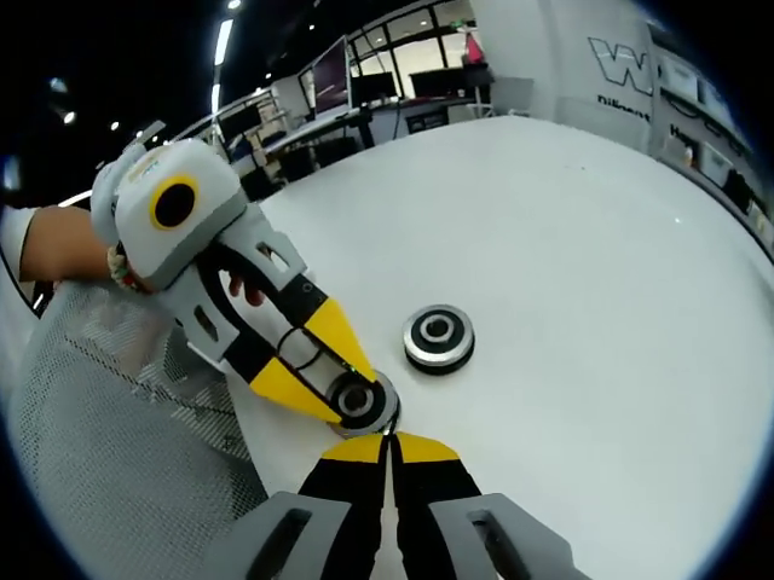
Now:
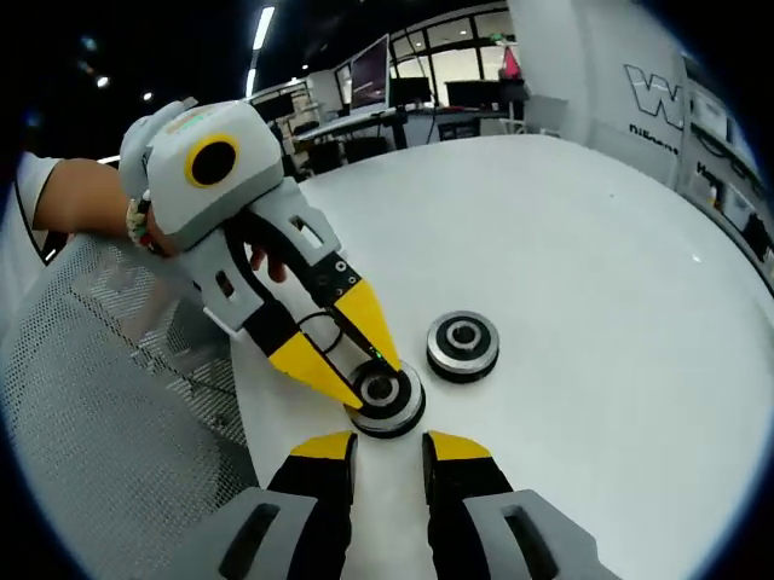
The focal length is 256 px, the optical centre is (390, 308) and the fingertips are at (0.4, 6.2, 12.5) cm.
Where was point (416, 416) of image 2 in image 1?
[393, 420]
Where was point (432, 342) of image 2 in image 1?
[408, 339]
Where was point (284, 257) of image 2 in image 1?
[256, 284]
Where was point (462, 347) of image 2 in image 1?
[436, 340]
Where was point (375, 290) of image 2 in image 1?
[342, 307]
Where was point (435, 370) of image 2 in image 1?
[414, 364]
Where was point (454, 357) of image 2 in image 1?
[429, 351]
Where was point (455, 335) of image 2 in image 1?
[428, 330]
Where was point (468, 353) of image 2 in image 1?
[443, 346]
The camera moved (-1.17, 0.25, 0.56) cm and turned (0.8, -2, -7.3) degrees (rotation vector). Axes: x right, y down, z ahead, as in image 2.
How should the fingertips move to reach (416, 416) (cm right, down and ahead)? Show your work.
Match in image 1: (393, 420)
Lens distortion: too large to triangulate
Depth by eye ≈ 12.1 cm
Right of the camera ≈ 1.3 cm
Down from the camera ≈ 5.5 cm
Offset = (right, down, depth) - fingertips = (1.3, 5.5, 12.1) - (0.4, 6.2, 12.5) = (0.9, -0.7, -0.4) cm
Between the fingers? yes
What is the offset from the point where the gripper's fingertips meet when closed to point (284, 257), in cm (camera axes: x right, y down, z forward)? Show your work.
Match in image 1: (256, 284)
Lens distortion: too large to triangulate
Depth by eye ≈ 13.1 cm
Right of the camera ≈ -5.8 cm
Down from the camera ≈ -2.8 cm
Offset = (right, down, depth) - fingertips = (-5.8, -2.8, 13.1) - (0.4, 6.2, 12.5) = (-6.2, -9.0, 0.6) cm
Between the fingers? no
